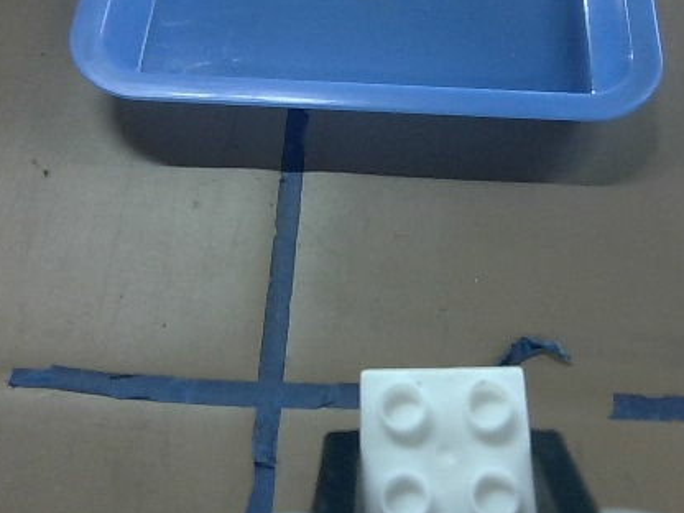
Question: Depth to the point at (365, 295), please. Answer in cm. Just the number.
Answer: 32.1

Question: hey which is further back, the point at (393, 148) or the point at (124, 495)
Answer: point at (393, 148)

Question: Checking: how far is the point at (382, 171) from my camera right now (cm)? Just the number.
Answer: 34.4

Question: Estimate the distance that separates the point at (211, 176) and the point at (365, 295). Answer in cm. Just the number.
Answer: 9.0

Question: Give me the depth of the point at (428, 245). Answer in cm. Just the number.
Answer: 32.9

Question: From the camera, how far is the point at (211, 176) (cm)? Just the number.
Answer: 34.6

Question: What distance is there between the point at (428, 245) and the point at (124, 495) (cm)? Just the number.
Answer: 15.4

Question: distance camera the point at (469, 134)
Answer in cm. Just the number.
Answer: 35.0

